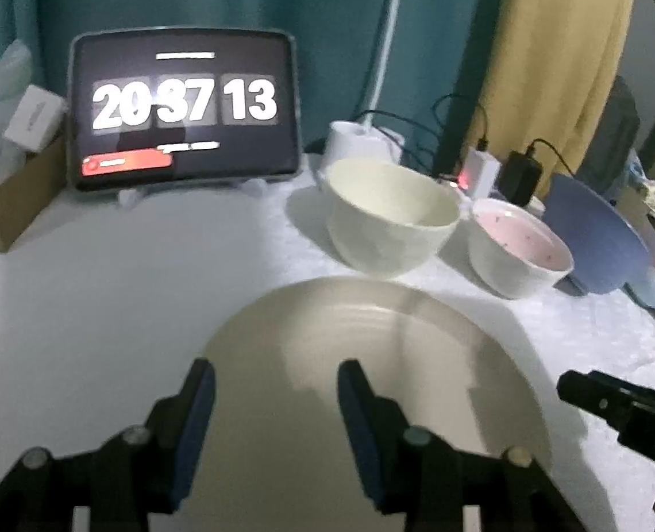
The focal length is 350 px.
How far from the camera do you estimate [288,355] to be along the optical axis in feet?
0.608

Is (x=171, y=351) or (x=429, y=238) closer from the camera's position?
(x=171, y=351)

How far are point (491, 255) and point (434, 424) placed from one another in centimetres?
16.4

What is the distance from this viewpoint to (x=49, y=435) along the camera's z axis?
0.415 feet

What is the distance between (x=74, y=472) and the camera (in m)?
0.055

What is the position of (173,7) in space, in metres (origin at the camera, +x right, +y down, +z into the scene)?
(-0.165, -0.310, 0.304)

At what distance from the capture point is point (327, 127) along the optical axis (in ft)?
1.387

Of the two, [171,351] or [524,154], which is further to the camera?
[524,154]

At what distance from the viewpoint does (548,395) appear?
22.6 cm

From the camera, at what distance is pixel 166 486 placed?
5.9cm

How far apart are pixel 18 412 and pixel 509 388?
0.290 m

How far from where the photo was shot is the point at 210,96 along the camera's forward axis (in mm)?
318

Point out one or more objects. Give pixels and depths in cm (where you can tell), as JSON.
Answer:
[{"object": "pink-lined white bowl", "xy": [520, 250]}, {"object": "tablet clock", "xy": [184, 107], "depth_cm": 30.8}, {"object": "desk lamp", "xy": [390, 26], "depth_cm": 31.6}, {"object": "cream bowl", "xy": [390, 222], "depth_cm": 23.9}, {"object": "tilted blue plate", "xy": [603, 245]}, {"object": "large cream plate", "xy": [295, 447], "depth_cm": 15.8}]

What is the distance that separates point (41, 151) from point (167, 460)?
12.29 inches

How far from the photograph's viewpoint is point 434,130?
1.493 ft

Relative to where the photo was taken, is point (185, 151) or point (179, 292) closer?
point (179, 292)

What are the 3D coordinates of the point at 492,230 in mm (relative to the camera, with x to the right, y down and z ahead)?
(180, -39, 354)

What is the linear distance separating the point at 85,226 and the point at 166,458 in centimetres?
28.0
